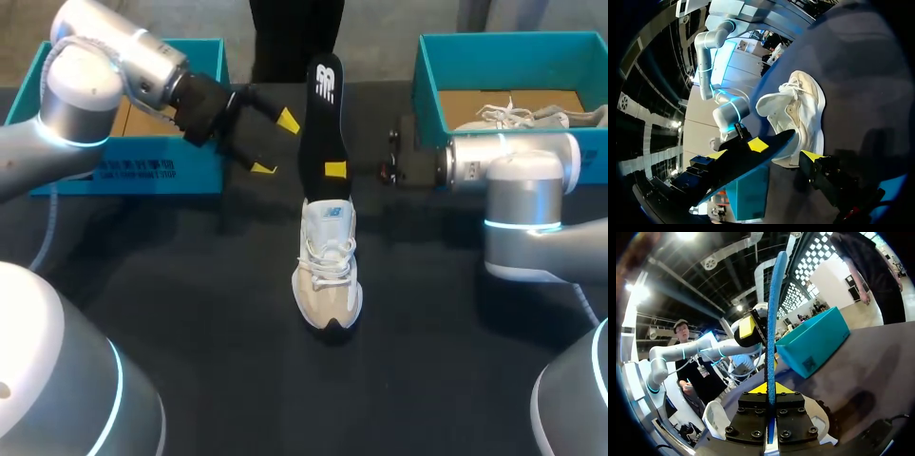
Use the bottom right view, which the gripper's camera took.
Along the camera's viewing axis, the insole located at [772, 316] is 8 cm out.
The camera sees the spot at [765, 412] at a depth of 6 cm.
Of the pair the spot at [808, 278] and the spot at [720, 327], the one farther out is the spot at [720, 327].
